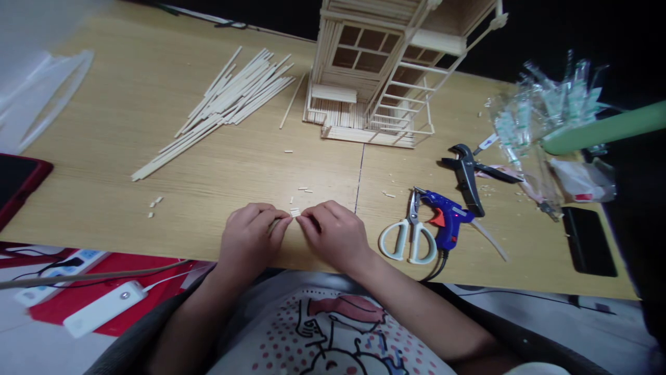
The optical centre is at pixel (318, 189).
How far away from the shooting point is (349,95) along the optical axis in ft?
1.02

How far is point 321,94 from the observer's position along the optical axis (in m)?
0.30

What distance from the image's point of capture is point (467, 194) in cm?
31.8

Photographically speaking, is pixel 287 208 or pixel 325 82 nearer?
pixel 287 208

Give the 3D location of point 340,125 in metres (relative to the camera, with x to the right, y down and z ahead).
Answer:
(0.045, -0.170, 0.330)

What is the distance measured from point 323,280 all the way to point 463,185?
1.177 feet

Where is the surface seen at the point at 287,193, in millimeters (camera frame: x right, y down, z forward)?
(-52, 8, 281)

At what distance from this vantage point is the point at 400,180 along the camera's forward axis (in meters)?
0.32

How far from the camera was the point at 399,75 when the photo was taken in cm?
36.4

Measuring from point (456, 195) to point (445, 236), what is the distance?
0.12m

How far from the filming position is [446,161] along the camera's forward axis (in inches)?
13.12

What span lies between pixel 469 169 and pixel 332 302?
1.295ft

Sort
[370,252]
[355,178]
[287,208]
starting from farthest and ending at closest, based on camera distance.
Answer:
[355,178] > [287,208] > [370,252]

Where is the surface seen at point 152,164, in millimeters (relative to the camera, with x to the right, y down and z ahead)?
(-274, -55, 272)

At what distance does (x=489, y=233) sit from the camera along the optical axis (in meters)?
0.31

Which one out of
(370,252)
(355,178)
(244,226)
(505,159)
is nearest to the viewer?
(244,226)

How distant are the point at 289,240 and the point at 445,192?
0.32 metres

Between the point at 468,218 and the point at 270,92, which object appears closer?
the point at 468,218

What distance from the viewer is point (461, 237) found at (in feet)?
0.99

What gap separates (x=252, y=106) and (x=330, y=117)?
156mm

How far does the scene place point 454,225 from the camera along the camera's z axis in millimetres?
283

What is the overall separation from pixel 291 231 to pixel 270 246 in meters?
0.06

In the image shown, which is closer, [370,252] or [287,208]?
[370,252]
